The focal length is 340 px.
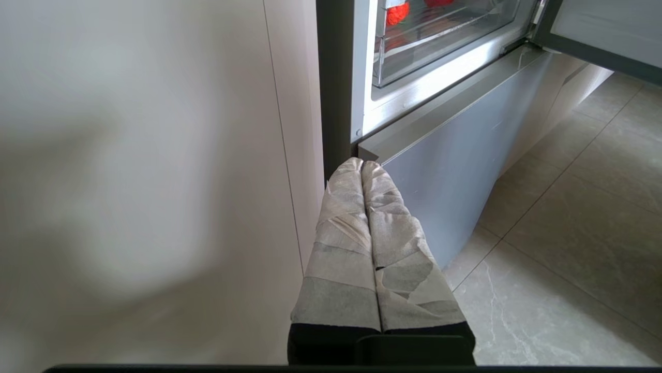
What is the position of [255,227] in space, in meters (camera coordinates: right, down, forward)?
(-0.104, 0.052, 0.498)

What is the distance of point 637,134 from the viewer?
170.4cm

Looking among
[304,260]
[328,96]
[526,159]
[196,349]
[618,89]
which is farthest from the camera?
[618,89]

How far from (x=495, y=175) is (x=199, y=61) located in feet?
3.091

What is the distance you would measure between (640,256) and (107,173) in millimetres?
1683

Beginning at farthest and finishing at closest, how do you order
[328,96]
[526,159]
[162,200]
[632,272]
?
1. [526,159]
2. [632,272]
3. [328,96]
4. [162,200]

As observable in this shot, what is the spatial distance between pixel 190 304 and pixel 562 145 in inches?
73.11

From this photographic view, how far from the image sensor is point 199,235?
431 millimetres

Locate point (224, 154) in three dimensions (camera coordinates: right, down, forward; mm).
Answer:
(-116, -42, 391)

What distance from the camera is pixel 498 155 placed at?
918mm

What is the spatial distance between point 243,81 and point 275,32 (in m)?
0.060

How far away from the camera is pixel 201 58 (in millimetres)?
314

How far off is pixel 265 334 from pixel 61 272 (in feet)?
1.488

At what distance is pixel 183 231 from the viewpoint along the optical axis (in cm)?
41.0

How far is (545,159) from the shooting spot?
1611mm

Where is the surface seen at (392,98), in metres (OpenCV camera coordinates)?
(0.106, -0.147, 0.539)

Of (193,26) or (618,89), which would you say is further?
(618,89)

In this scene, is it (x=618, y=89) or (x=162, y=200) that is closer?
(x=162, y=200)

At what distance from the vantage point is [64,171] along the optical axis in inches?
11.28

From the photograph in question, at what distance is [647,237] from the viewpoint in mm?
1303

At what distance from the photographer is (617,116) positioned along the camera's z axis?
5.926 feet

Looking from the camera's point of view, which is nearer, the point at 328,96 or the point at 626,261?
the point at 328,96

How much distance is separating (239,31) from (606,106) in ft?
7.519
